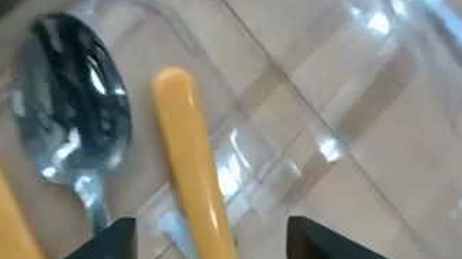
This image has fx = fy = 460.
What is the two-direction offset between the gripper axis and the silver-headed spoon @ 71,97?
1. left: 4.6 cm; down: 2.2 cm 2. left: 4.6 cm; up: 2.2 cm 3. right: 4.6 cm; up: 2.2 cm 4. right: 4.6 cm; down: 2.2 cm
2. left: 4.6 cm; up: 2.2 cm

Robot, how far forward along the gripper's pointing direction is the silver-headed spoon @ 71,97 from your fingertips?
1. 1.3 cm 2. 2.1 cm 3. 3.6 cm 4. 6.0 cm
4. 6.0 cm

